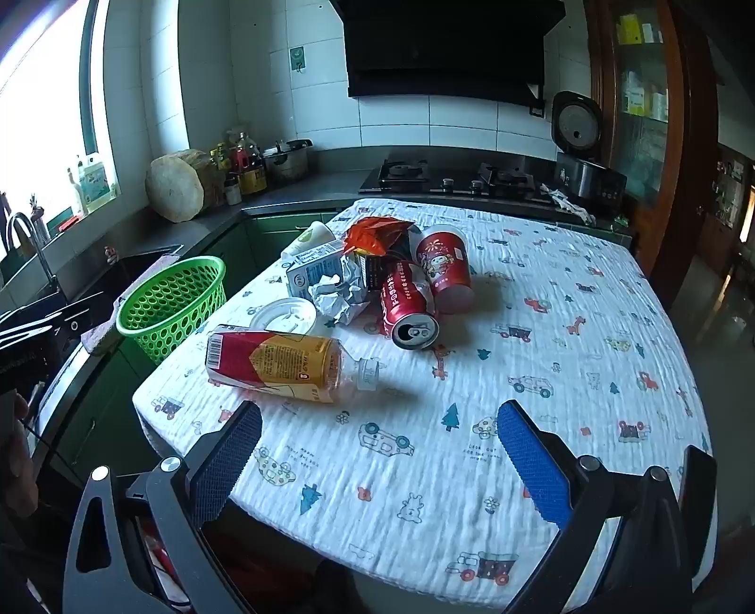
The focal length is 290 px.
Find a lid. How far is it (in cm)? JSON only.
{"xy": [292, 314], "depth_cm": 40.4}
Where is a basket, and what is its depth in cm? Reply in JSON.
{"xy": [177, 299], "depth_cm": 60.0}
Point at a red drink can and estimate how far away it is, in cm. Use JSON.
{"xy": [407, 301], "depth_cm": 31.5}
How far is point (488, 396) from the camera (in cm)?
28.4
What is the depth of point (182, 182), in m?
0.832
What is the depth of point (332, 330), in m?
0.380
